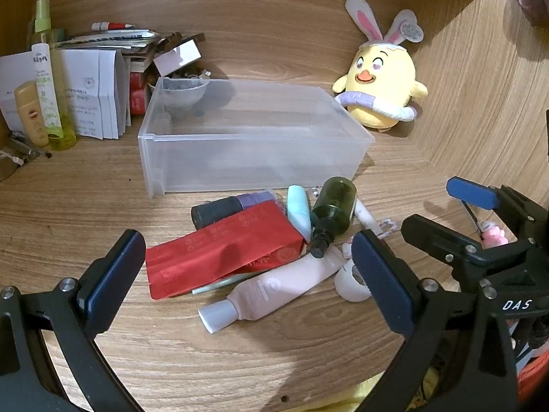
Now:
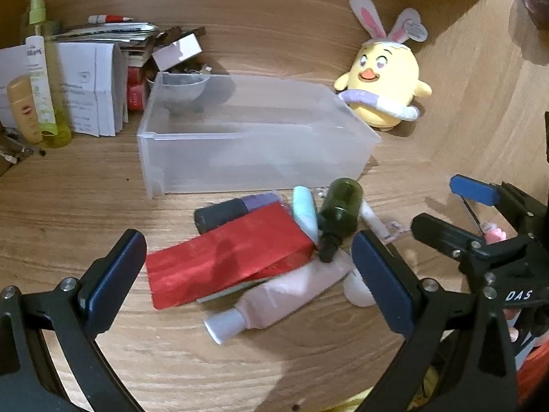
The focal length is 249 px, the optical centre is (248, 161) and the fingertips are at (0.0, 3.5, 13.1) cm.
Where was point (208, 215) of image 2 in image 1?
[204, 212]
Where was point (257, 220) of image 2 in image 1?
[251, 217]
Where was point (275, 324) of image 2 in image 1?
[267, 316]
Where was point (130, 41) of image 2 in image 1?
[131, 47]
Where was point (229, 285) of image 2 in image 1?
[223, 277]
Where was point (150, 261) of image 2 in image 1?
[149, 255]
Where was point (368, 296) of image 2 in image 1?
[361, 292]
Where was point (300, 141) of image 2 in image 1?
[298, 143]
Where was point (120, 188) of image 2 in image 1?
[123, 188]
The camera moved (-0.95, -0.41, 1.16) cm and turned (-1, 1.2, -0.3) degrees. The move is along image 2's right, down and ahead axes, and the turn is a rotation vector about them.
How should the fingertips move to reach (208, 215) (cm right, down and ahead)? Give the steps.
Match in image 1: (204, 212)
Lens distortion: small
Corrected for the turn = (204, 212) rotated by (1, -1.2, 0.3) degrees = (199, 207)
Shift in x = 199 - 208 = -9 px, too small to triangulate
Depth by eye ~ 20.6 cm
Right of the camera ~ -3.4 cm
Down from the camera ~ 4.6 cm
From the fingertips = (right, down, depth) - fingertips = (-3.4, 4.6, 20.6) - (0.0, 3.5, 13.1) = (-3.4, 1.1, 7.5) cm
Would the fingertips close on that exact spot? no
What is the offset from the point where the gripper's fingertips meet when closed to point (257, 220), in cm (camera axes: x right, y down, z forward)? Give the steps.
Match in image 1: (251, 217)
Lens distortion: too large to triangulate
Depth by eye ~ 19.5 cm
Right of the camera ~ 0.7 cm
Down from the camera ~ 4.8 cm
From the fingertips = (right, down, depth) - fingertips = (0.7, 4.8, 19.5) - (0.0, 3.5, 13.1) = (0.7, 1.3, 6.4) cm
Would the fingertips close on that exact spot? no
